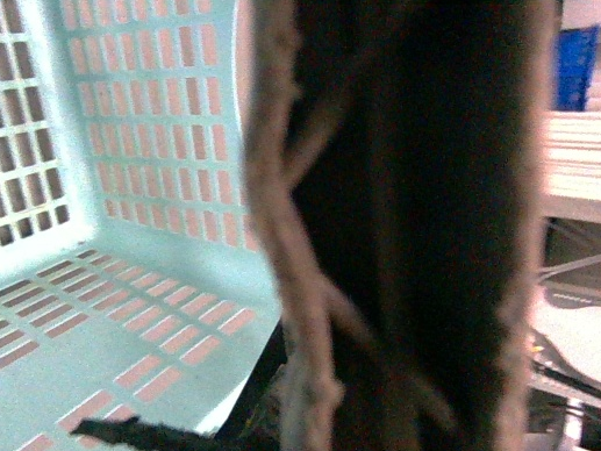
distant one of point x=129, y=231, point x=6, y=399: point x=129, y=231
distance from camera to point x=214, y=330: 25.7 centimeters
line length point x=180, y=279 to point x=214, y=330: 5.2 centimeters
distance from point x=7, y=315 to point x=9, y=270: 4.2 centimeters
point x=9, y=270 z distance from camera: 29.2 centimeters
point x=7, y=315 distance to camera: 26.2 centimeters
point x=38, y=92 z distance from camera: 28.9 centimeters
